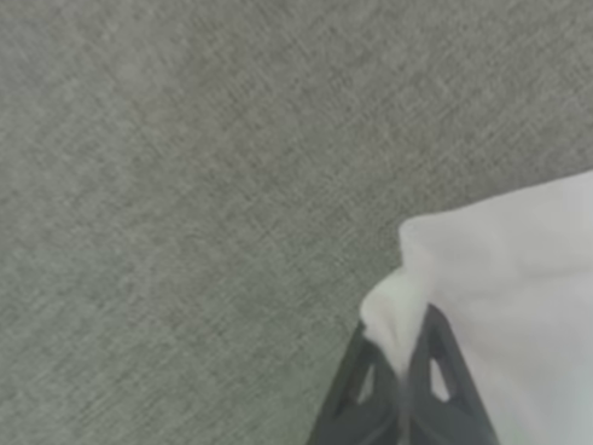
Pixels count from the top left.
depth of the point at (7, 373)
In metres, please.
0.122 m

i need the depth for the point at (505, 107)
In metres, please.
0.098 m

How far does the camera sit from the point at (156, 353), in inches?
4.5 in

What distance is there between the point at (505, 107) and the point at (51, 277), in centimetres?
8.7 cm

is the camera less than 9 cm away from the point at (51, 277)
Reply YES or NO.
NO

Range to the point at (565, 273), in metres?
0.097 m

